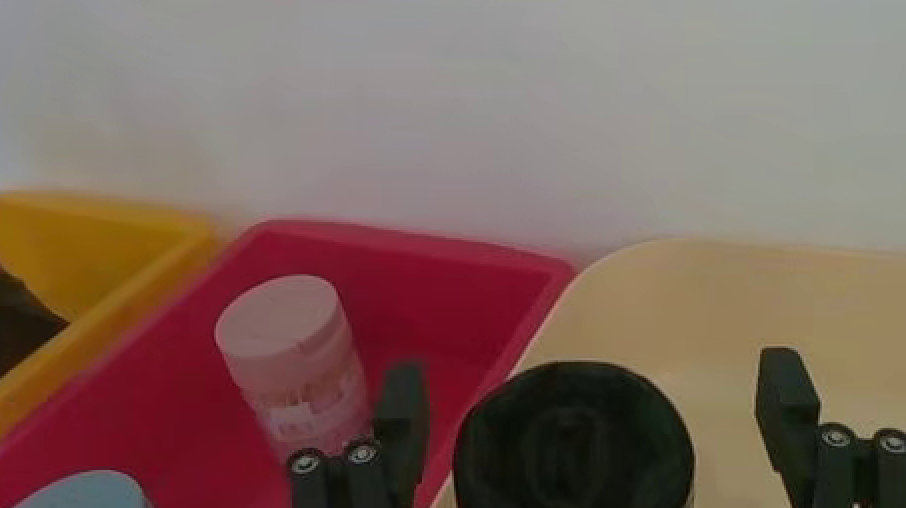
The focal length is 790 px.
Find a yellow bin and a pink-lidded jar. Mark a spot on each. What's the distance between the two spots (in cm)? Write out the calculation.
Yellow bin: pixel (99, 259), depth ≈ 44.6 cm
Pink-lidded jar: pixel (285, 339), depth ≈ 30.5 cm
Difference across the image ≈ 15.8 cm
Depth difference = 44.6 − 30.5 = 14.1 cm
Total distance = √(difference across the image² + depth difference²) = √(15.8² + 14.1²) = 21.2 cm
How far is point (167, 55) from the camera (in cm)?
38.4
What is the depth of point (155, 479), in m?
0.35
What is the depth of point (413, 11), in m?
0.33
